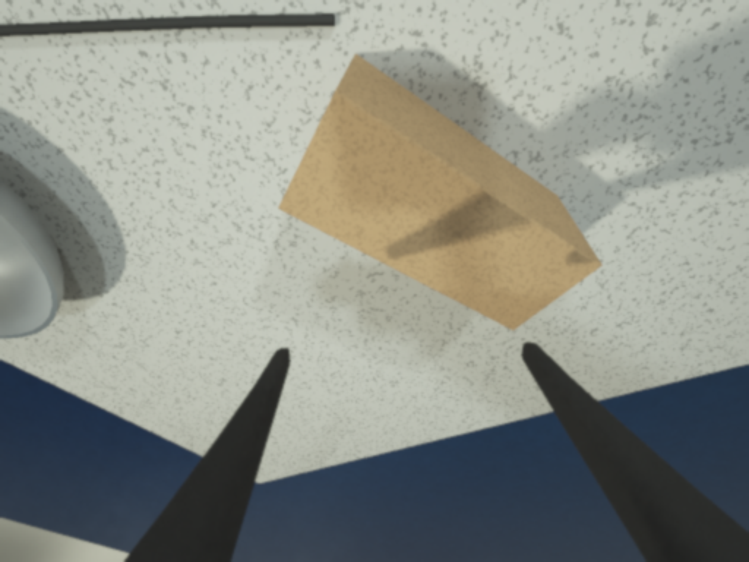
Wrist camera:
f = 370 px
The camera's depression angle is 49°.
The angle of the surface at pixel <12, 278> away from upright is 58°.
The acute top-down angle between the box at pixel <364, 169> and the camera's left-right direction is 31°.
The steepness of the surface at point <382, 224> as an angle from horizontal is 0°.
